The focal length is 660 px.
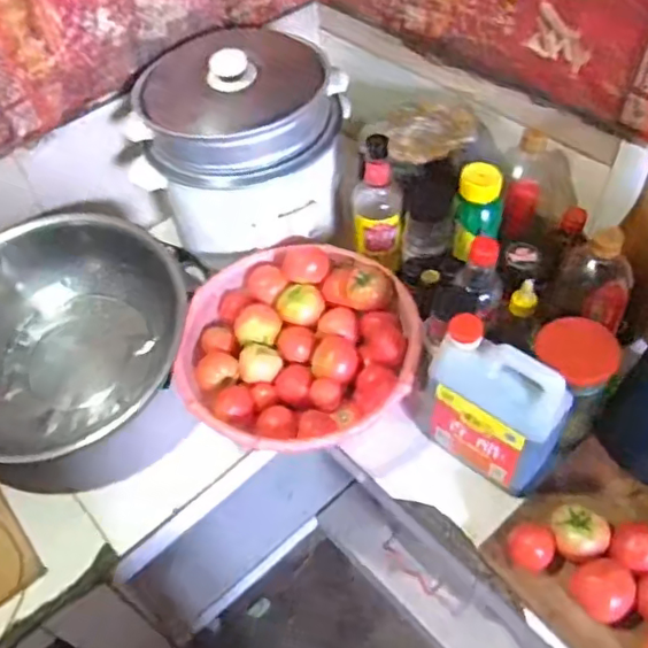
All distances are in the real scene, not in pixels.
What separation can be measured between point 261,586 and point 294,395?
78.0 centimetres

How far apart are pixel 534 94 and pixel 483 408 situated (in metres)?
0.48

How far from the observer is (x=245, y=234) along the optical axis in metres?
1.02

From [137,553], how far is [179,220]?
1.598 ft

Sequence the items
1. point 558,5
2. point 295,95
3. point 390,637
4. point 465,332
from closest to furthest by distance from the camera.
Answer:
1. point 465,332
2. point 558,5
3. point 295,95
4. point 390,637

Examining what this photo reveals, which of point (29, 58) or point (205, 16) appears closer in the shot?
point (29, 58)

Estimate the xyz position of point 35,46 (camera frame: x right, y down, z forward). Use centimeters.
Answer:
(-38.9, -37.4, 89.5)

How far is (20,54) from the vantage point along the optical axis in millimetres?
886

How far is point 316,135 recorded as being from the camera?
971 millimetres

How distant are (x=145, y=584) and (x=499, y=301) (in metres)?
0.82

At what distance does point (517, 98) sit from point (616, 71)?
181mm

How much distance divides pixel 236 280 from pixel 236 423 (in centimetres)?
23.5

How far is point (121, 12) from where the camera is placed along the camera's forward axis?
0.94m

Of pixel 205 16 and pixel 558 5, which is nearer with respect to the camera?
pixel 558 5

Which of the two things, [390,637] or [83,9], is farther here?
[390,637]

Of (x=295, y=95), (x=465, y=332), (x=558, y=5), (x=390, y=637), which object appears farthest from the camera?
(x=390, y=637)

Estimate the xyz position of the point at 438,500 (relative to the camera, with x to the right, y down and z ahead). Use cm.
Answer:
(15.0, 23.2, 87.2)

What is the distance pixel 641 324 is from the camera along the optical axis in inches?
36.18

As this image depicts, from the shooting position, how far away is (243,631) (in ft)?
4.71

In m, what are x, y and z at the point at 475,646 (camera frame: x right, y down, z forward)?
(0.245, 0.523, 1.078)

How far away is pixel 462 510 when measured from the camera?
0.85 meters

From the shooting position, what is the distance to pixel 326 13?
1.18m

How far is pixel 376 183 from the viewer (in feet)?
3.01
